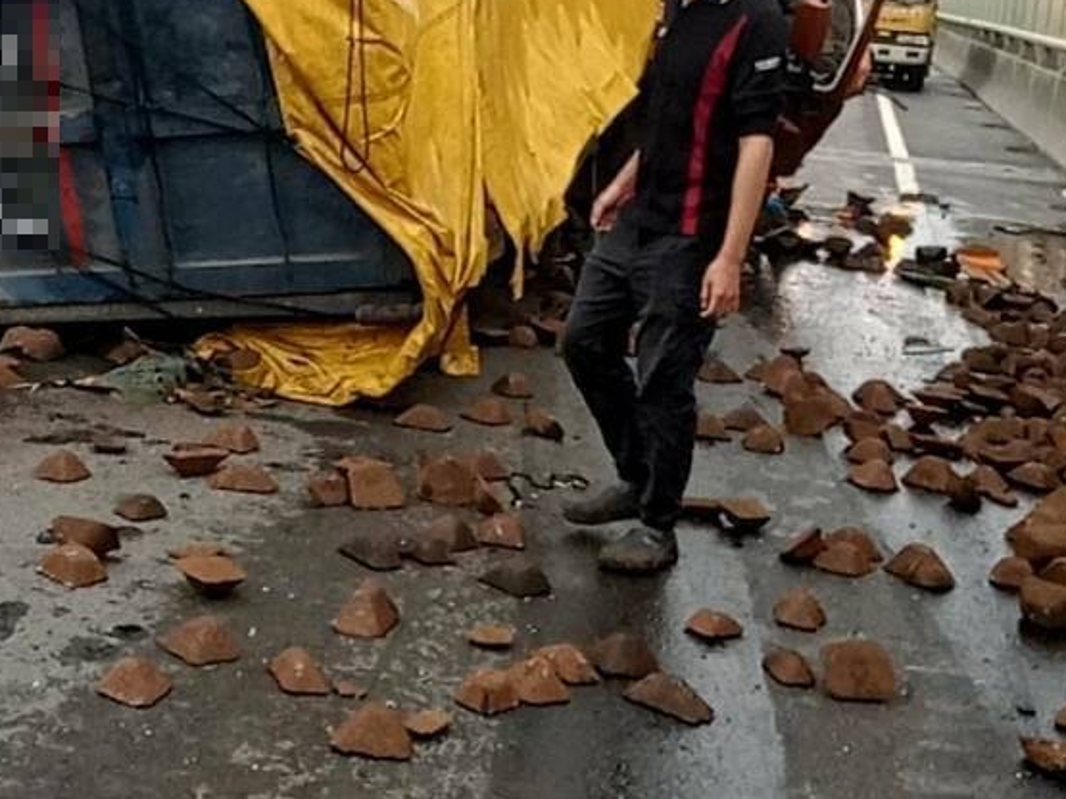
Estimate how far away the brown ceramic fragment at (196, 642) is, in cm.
366.8
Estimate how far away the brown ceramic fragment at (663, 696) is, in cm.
357.0
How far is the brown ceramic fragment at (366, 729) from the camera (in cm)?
328.3
